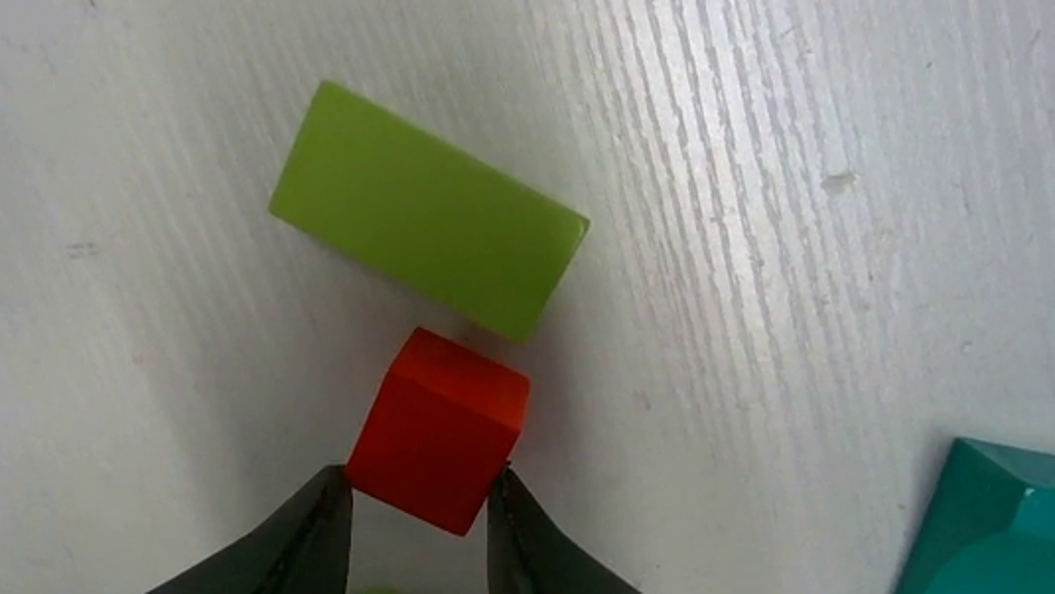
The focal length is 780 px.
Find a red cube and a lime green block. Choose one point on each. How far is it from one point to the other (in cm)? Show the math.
Red cube: at (440, 433), depth ≈ 13.4 cm
Lime green block: at (393, 196), depth ≈ 12.6 cm
Gap across the image ≈ 4.0 cm
Depth gap = 13.4 - 12.6 = 0.8 cm
Straight-line distance = sqrt(gap across the image^2 + depth gap^2) = sqrt(4.0^2 + 0.8^2) = 4.1 cm
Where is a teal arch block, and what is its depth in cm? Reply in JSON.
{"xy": [996, 551], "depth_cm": 13.7}
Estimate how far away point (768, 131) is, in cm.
13.9
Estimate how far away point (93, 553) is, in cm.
18.5
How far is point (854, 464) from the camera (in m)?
0.154
